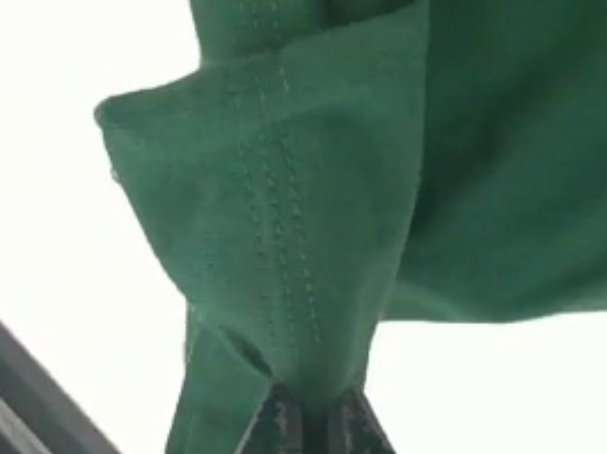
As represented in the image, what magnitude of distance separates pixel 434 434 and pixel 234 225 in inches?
5.80

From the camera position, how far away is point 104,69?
0.241 meters

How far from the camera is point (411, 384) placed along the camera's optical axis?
0.245 m

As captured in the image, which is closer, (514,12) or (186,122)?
(186,122)

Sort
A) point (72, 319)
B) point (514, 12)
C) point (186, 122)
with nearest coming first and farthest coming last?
point (186, 122)
point (514, 12)
point (72, 319)

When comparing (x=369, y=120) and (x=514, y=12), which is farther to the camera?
(x=514, y=12)

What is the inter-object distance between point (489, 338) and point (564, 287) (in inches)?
1.16

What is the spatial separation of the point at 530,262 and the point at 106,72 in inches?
4.74

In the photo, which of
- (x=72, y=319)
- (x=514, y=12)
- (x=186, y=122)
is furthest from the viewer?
(x=72, y=319)

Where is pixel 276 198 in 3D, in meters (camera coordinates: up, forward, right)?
(0.004, 0.119, -0.004)

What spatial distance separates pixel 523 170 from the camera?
20.3 centimetres

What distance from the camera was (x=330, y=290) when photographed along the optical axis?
0.124 m

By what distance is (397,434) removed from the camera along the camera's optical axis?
250mm

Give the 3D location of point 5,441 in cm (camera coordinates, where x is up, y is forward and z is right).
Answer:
(-6.8, 28.0, -9.5)

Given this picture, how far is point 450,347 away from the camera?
9.41 inches

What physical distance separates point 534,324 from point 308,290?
125 mm

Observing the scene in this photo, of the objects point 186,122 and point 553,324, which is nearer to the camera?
point 186,122

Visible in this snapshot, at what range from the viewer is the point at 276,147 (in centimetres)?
11.6

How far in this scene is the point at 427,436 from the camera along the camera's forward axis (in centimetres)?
24.9

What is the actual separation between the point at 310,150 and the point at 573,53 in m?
0.102

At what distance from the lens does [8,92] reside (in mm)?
249

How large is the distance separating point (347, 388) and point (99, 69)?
0.142 metres

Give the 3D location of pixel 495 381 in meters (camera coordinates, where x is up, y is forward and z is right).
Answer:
(-0.042, 0.239, 0.052)
